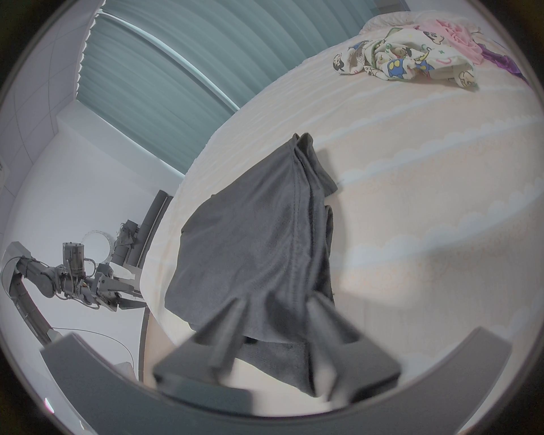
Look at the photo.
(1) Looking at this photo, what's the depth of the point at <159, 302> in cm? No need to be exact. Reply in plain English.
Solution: The image puts the point at <159, 302> at a depth of 29 centimetres.
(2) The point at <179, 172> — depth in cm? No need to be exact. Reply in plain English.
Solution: The z-distance from the camera to the point at <179, 172> is 221 centimetres.
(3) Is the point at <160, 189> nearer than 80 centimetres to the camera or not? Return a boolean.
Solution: false
